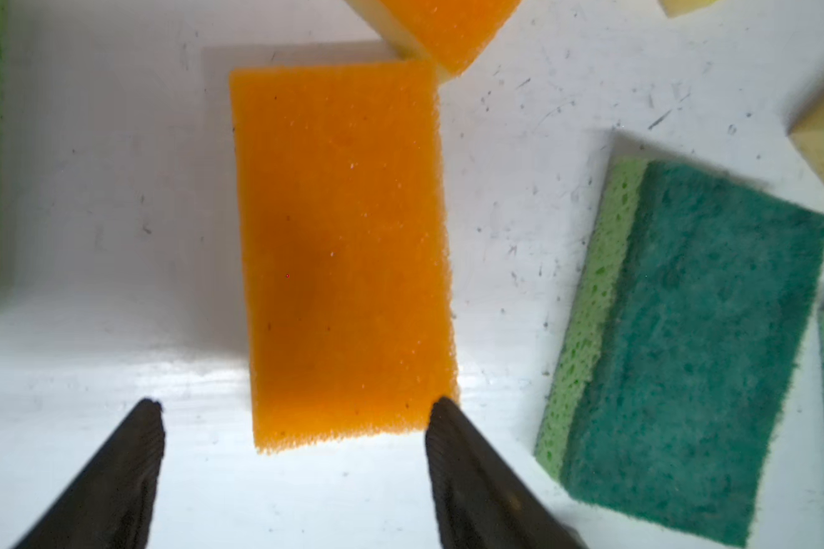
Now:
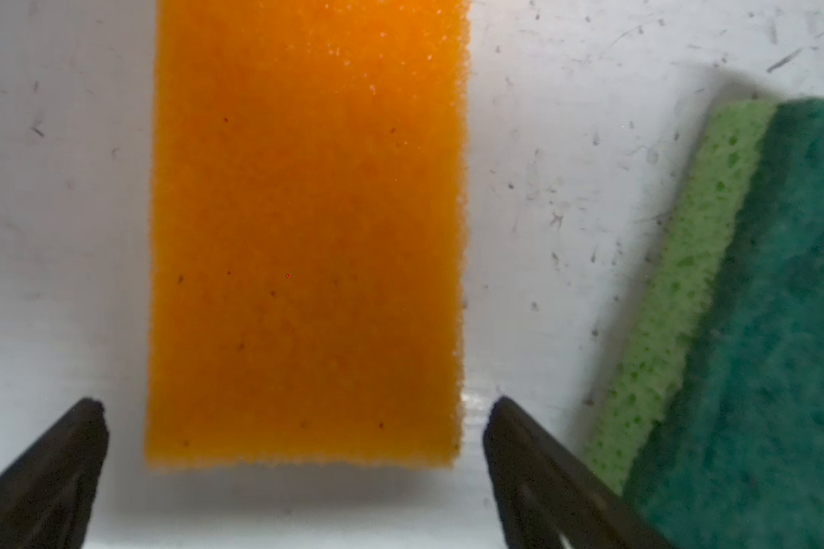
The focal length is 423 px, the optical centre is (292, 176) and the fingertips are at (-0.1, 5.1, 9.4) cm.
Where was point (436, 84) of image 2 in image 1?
[423, 180]
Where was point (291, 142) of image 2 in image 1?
[331, 228]
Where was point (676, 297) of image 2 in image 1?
[595, 296]
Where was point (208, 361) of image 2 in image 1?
[291, 378]
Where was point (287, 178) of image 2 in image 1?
[331, 252]
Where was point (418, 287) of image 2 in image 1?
[422, 313]
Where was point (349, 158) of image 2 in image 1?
[371, 234]
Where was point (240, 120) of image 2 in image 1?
[297, 217]
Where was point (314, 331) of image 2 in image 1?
[357, 351]
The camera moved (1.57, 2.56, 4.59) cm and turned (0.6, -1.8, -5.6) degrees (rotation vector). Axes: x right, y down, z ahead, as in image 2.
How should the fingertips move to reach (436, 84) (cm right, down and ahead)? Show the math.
Match in image 1: (423, 180)
Lens distortion: small
Corrected for the turn = (423, 180) rotated by (-0.6, 1.8, 5.6) degrees = (436, 198)
Disparity in y = 198 − 84 = 114 px
Pixels from centre = 198 − 176 = 22 px
Depth = (focal length × move down − pixels from centre × move ahead) ÷ disparity = (423 × 2.56 − 22 × 4.59) ÷ 114 = (1082.88 − 100.98) ÷ 114 = 981.9 ÷ 114 = 8.6 cm
Right of the camera ≈ 2.9 cm
Down from the camera ≈ -1.7 cm
Offset = (right, down, depth) − fingertips = (2.9, -1.7, 8.6) − (-0.1, 5.1, 9.4) = (3.0, -6.8, -0.8) cm
Would the fingertips close on that exact spot? no
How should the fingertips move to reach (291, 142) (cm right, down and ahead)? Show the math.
Match in image 1: (331, 228)
Lens distortion: small
Corrected for the turn = (331, 228) rotated by (-0.6, 1.8, 5.6) degrees = (339, 237)
Disparity in y = 237 − 142 = 95 px
Pixels from centre = 237 − 176 = 61 px
Depth = (focal length × move down − pixels from centre × move ahead) ÷ disparity = (423 × 2.56 − 61 × 4.59) ÷ 95 = (1082.88 − 279.99) ÷ 95 = 802.89 ÷ 95 = 8.5 cm
Right of the camera = (x − centre x) × depth ÷ focal length = (291 − 292) × 8.5 ÷ 423 = 0.0 cm
Down from the camera = (y − centre y) × depth ÷ focal length = (142 − 176) × 8.5 ÷ 423 = -0.7 cm
Offset = (right, down, depth) − fingertips = (0.0, -0.7, 8.5) − (-0.1, 5.1, 9.4) = (0.1, -5.8, -0.9) cm
Would the fingertips close on that exact spot? no
